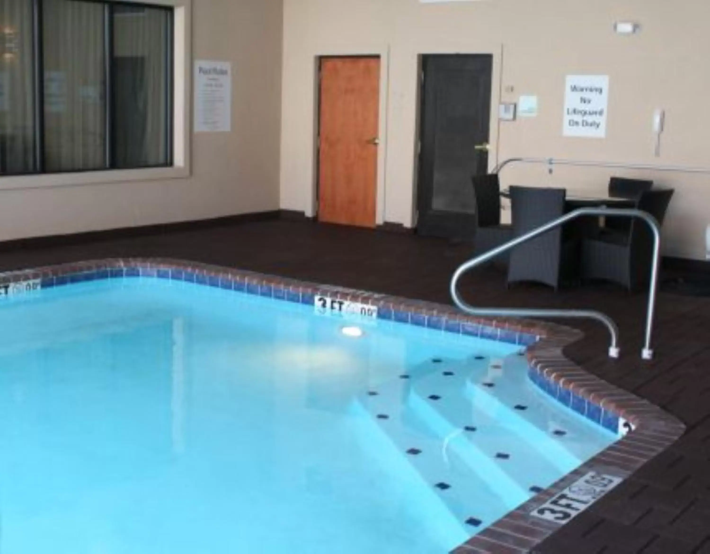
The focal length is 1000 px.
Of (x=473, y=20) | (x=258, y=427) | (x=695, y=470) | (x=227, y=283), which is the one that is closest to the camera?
(x=695, y=470)

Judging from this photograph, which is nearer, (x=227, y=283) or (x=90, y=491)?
(x=90, y=491)

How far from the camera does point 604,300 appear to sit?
771 centimetres

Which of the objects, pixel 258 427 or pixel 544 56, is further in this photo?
pixel 544 56

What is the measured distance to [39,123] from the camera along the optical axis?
9516 millimetres

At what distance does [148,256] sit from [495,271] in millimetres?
3225

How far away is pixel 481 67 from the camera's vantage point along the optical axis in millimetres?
10539

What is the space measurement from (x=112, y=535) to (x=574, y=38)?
7.38 metres

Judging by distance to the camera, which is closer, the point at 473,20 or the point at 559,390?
the point at 559,390

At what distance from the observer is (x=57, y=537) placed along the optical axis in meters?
3.96

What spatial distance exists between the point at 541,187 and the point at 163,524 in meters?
5.47

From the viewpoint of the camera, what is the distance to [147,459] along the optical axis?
4.86m

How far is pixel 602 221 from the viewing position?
29.3ft

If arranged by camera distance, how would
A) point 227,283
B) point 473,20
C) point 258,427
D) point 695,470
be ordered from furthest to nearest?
point 473,20 > point 227,283 > point 258,427 > point 695,470

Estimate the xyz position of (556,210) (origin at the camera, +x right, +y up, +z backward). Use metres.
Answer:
(1.59, 0.52, -7.86)

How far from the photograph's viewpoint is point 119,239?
1043cm

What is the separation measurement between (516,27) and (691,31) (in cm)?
178

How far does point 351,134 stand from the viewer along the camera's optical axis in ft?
38.5

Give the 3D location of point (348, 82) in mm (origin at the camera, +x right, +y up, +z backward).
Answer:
(-73, 2275, -11672)

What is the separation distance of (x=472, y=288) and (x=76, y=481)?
4279 millimetres

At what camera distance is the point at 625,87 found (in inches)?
375

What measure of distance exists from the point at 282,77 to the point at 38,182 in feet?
12.3

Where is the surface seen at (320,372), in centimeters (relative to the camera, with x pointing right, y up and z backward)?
(-22, -61, -641)
